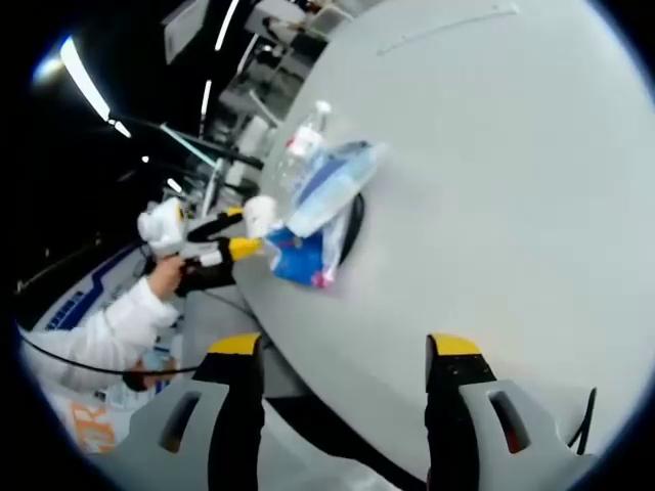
What's the depth to pixel (480, 88)? Roughly is fine. Don't use digits. One hundred forty-three millimetres.
Pixel (359, 341) closer than the white counter located at (491, 184)? (Y/N) N.
At what distance from the camera does pixel (257, 119) appear? Roughly is fine. Don't use digits. One thousand seven hundred sixty-nine millimetres.
Based on this photo, what's the distance between the white counter located at (491, 184) and pixel (480, 88)? Roughly is fine. Don't use digits. One hundred fifteen millimetres.
Give an estimate of the distance between pixel (167, 296) and pixel (257, 119). Roughly is fine. Don't use digits. Two thousand twenty-five millimetres.
Need depth of pixel (442, 291) from the camera. Roughly is fine. Don't use digits. One hundred forty-five millimetres.
When you look at this photo, can you tell me which of the two, pixel (167, 296) or pixel (431, 191), is positioned farther away from the camera that took it? Pixel (167, 296).
